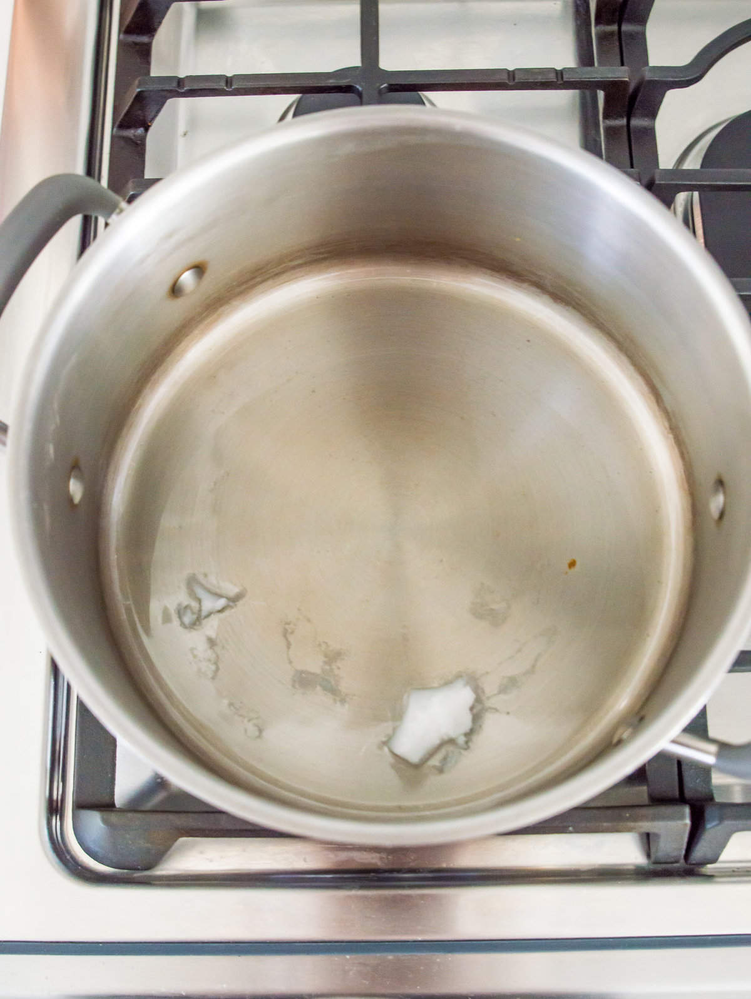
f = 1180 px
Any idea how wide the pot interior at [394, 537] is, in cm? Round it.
about 24 cm

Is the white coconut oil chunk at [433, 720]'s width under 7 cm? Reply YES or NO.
YES

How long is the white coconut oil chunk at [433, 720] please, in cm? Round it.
about 4 cm

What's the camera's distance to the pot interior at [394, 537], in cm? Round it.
about 47 cm

